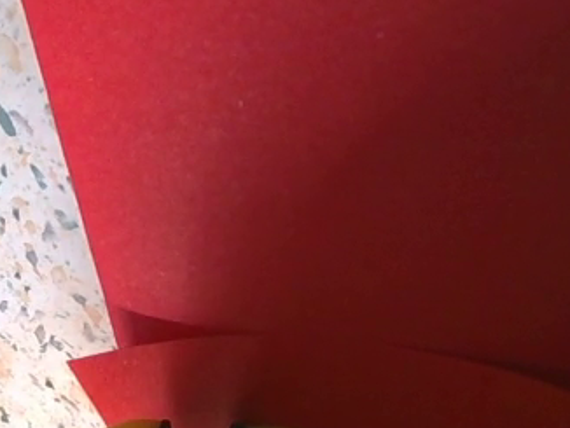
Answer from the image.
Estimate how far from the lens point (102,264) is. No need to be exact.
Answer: 9 centimeters
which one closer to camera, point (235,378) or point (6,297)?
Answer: point (235,378)
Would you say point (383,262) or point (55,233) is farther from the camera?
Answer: point (55,233)
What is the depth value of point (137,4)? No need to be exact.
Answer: 7 centimeters
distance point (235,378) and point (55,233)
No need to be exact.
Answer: 3 centimeters
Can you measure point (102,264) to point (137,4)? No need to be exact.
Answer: 4 centimeters
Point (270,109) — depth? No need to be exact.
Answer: 7 centimeters
